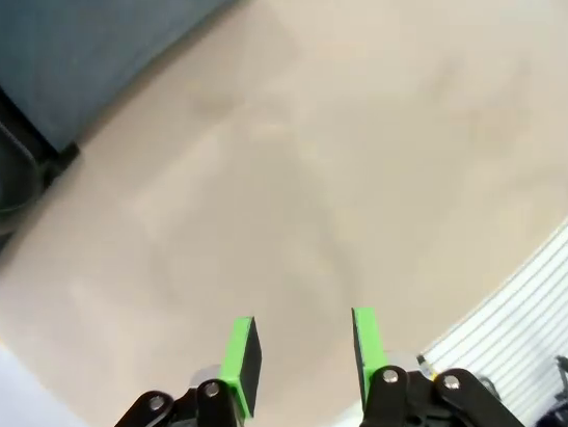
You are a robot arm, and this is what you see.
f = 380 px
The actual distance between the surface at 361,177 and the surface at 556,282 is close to 49 centimeters.
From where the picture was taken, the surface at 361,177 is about 35 centimeters away.
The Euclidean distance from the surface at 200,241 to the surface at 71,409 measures 30 centimeters.
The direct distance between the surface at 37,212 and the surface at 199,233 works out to 18 centimeters.
